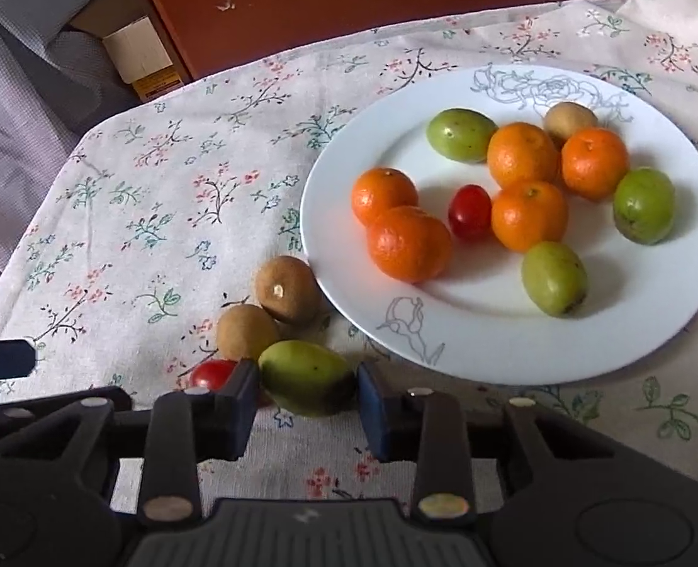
The surface at (57, 432) has a depth from the camera of 7.2 cm.
The range from the camera to the surface at (437, 377) is 16.6 cm.
Looking through the camera, the surface at (692, 318) is about 14.5 cm away.
